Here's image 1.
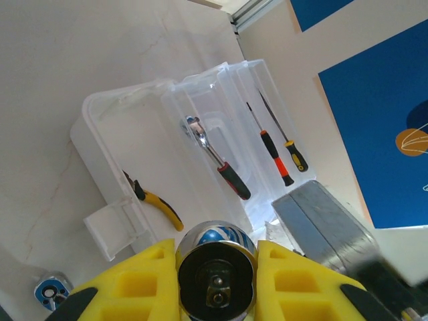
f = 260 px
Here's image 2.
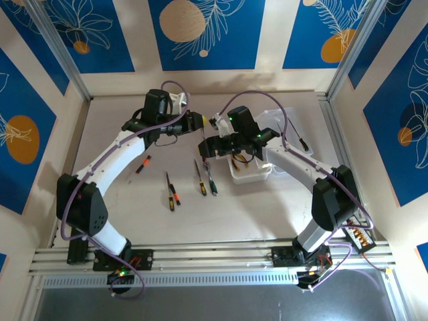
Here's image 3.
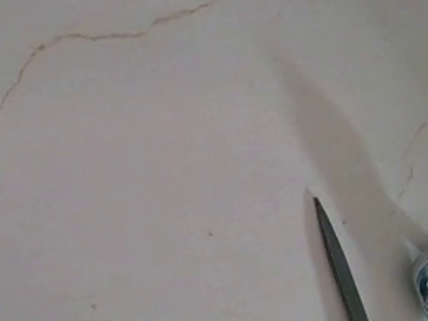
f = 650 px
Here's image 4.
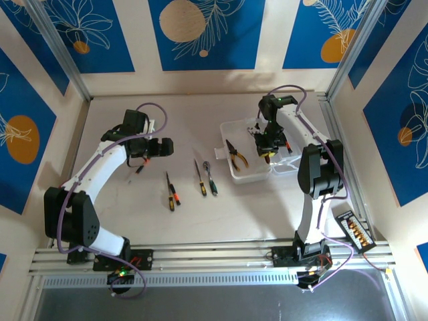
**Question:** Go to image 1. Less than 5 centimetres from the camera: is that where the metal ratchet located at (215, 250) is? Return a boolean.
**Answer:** False

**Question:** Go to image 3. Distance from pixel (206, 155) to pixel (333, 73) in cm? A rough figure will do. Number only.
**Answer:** 6

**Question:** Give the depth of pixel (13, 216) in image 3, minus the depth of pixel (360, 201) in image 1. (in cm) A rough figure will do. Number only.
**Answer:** -44

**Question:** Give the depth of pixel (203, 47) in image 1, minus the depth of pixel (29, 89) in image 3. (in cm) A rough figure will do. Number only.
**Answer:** 32

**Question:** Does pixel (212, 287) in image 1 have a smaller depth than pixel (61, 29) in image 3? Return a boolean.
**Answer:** True

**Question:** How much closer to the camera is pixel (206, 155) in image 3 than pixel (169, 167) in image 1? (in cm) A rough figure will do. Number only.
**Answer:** 15

